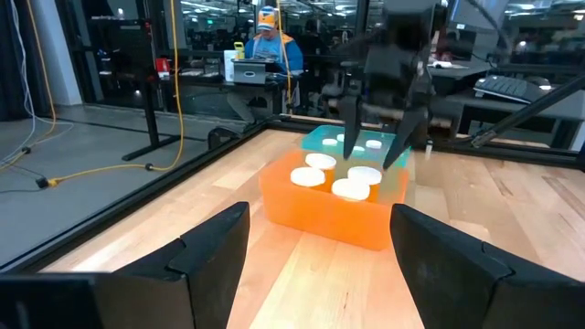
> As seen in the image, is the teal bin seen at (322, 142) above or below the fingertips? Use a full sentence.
In the image, the teal bin seen at (322, 142) is above the fingertips.
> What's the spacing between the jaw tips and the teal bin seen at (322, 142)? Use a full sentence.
The teal bin seen at (322, 142) lies roughly 44.6 centimeters from the fingertips.
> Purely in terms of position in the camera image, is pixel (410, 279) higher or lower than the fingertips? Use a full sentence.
In the camera image, pixel (410, 279) appears lower than the fingertips.
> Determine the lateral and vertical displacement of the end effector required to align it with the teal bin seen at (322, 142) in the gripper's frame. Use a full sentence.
The in-plane displacement from the gripper axis to the teal bin seen at (322, 142) amounts to 3.8 centimeters to the right and 8.9 centimeters down.
